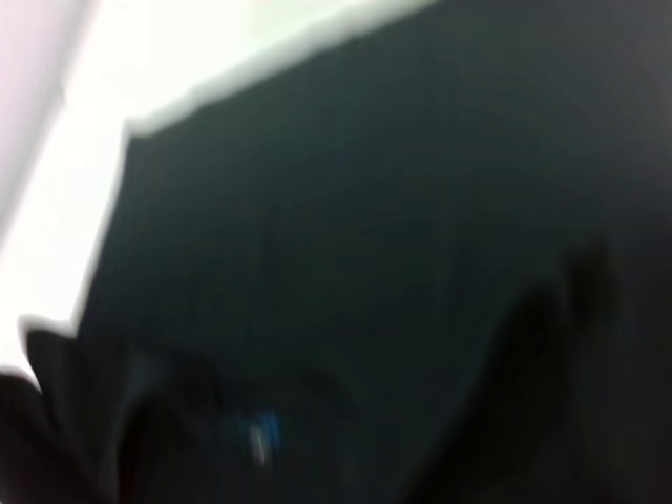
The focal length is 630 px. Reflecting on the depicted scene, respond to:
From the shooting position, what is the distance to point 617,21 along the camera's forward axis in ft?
1.153

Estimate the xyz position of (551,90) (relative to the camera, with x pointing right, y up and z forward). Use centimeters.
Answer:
(11.9, 9.3, 36.3)

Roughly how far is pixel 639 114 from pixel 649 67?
26 mm

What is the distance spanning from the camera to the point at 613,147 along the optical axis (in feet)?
1.094

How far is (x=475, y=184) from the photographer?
377 millimetres

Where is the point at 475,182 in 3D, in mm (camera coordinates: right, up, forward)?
(79, 43, 378)

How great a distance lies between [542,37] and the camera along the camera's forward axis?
37.9 centimetres

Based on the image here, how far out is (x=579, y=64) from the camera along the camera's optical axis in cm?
35.8

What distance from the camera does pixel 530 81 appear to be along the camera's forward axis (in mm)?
374

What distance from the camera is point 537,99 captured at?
1.207ft

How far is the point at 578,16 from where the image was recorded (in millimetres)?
368

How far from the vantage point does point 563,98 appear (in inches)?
14.09

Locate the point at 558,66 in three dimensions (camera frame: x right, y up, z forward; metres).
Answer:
(0.123, 0.107, 0.366)
